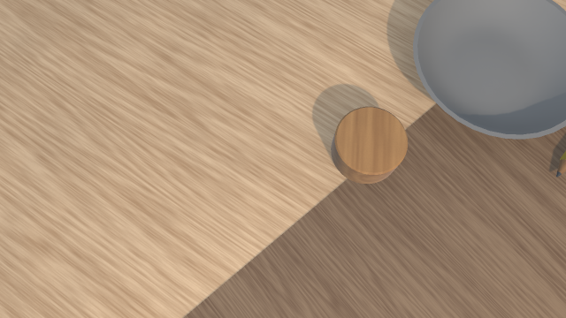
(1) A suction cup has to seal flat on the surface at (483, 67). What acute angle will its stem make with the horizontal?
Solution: About 90 degrees
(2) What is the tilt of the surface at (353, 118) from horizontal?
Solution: About 0 degrees
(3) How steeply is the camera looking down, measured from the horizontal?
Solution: About 72 degrees
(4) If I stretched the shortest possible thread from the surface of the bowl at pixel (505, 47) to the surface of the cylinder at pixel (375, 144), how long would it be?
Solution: About 26 mm
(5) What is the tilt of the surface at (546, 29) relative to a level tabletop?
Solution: About 42 degrees
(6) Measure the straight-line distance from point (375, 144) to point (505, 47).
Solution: About 130 mm
